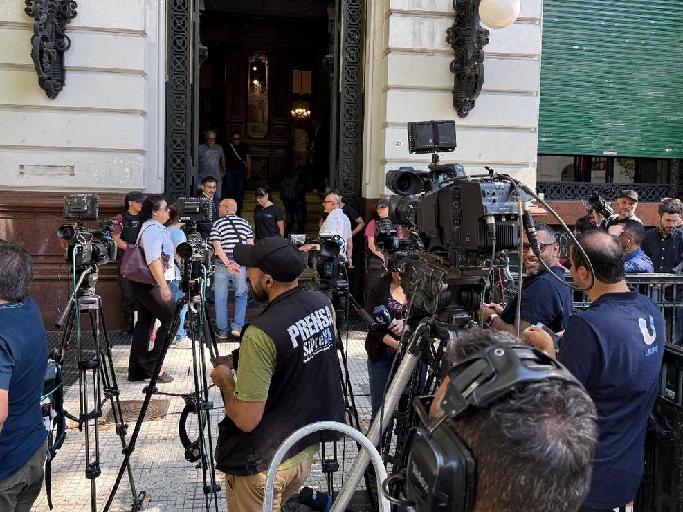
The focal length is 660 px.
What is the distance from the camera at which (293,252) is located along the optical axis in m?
3.24

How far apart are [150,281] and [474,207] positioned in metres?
5.10

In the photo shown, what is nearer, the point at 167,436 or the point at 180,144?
the point at 167,436

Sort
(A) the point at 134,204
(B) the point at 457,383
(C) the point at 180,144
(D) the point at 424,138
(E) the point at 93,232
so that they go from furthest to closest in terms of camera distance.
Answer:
1. (C) the point at 180,144
2. (A) the point at 134,204
3. (E) the point at 93,232
4. (D) the point at 424,138
5. (B) the point at 457,383

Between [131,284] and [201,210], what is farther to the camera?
[131,284]

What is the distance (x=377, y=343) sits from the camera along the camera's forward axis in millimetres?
4614

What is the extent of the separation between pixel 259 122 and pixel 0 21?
1059 cm

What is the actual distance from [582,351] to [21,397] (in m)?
2.47

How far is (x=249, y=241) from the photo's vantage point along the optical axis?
8748 millimetres

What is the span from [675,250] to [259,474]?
6.25m

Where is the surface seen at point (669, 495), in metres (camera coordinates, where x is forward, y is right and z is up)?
(3.18, 1.58, -1.15)

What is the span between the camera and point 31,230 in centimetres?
890

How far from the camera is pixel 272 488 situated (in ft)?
7.16

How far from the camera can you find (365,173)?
34.0 ft

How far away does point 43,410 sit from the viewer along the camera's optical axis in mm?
3509

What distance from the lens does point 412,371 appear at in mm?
3013

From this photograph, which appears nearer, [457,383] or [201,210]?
[457,383]

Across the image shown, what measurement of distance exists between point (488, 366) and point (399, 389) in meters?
1.68

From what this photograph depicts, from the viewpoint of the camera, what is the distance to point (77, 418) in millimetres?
4640

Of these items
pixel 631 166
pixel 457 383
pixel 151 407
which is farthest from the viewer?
pixel 631 166

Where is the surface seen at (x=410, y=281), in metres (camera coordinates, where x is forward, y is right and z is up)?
(3.23, 0.34, -0.12)

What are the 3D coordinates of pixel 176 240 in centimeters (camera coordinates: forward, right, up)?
(813, -206, 19)

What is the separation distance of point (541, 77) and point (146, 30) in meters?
6.38
